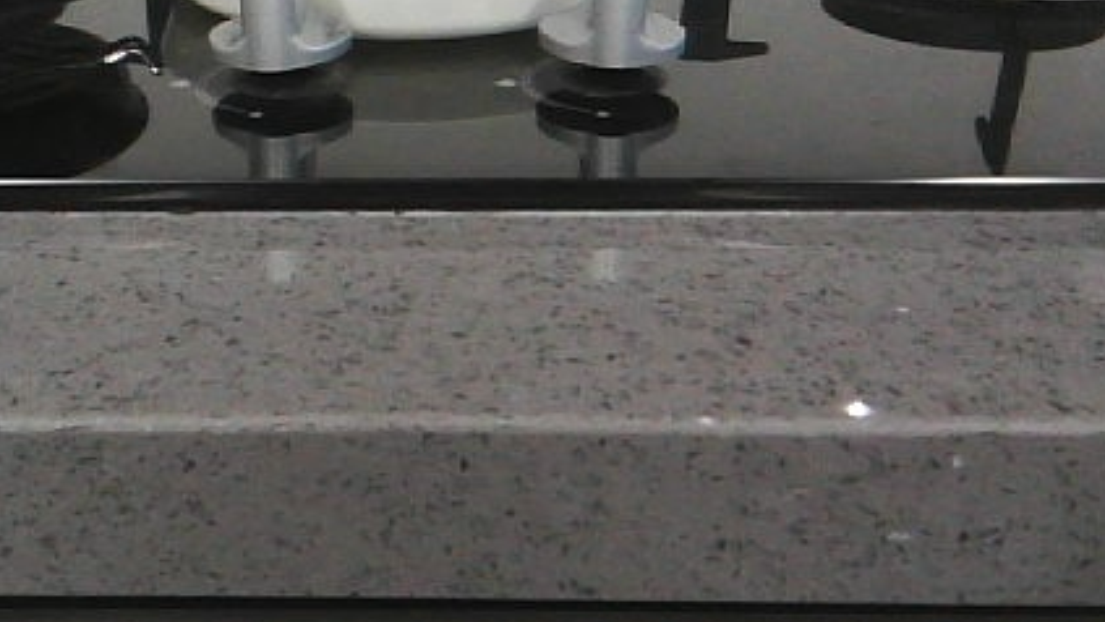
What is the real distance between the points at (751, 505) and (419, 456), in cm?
6.2
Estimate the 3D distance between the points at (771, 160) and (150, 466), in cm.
68.5
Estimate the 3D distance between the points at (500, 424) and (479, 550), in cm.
2.7
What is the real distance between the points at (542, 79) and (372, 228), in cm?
12.0
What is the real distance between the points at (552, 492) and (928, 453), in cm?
6.8
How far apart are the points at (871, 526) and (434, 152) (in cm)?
63.5
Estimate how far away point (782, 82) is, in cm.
83.2
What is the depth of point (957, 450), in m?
0.230
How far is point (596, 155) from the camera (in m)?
0.357
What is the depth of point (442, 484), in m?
0.237
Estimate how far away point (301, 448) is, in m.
0.235
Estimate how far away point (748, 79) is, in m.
0.831
